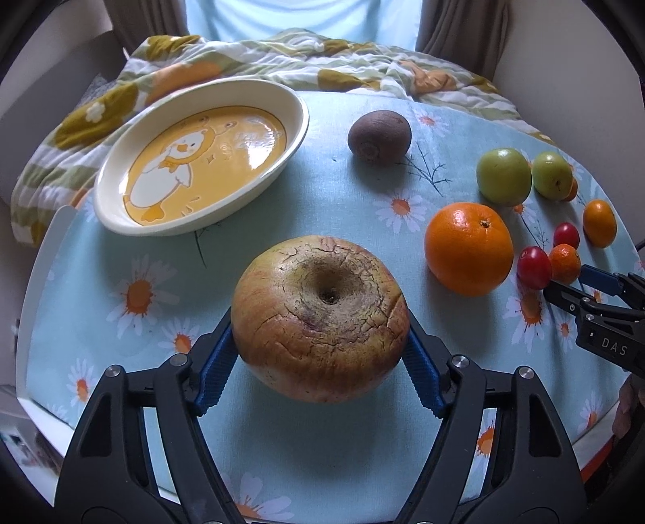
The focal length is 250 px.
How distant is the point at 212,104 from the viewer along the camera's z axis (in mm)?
222

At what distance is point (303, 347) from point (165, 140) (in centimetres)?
25.0

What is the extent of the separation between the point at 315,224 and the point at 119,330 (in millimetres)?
159

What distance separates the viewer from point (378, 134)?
166mm

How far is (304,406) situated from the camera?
0.110 m

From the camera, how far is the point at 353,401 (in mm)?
111

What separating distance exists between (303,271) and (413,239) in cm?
10.0

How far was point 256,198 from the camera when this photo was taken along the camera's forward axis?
173mm

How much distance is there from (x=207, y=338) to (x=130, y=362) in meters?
0.094

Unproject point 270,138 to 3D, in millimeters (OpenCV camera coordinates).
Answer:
(-44, -94, 197)

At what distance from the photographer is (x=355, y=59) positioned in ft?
2.375

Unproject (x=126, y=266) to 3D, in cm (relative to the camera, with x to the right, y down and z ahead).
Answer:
(-14.6, 1.5, 14.5)

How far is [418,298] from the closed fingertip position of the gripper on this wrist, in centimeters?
5.9

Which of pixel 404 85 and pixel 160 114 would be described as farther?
pixel 404 85

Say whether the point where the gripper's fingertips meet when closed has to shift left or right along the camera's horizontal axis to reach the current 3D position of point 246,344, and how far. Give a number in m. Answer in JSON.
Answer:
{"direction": "left", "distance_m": 0.026}

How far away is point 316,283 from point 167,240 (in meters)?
0.131

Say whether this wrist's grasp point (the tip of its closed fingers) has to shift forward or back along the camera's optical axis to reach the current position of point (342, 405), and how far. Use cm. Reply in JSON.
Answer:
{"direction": "back", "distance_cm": 2.1}

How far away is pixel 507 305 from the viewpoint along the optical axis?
5.29 inches

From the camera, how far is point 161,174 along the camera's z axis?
181 mm

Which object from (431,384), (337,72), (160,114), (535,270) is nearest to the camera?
(431,384)

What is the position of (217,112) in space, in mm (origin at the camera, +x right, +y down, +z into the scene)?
(-111, -144, 223)

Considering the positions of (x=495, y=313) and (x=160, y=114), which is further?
(x=160, y=114)

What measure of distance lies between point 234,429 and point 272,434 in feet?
0.069

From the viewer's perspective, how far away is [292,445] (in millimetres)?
98

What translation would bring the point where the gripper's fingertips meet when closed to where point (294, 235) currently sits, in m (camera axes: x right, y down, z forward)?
(-0.017, -0.042, 0.029)

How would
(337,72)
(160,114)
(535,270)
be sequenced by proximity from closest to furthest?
(535,270), (160,114), (337,72)

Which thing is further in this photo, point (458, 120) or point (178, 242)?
point (458, 120)
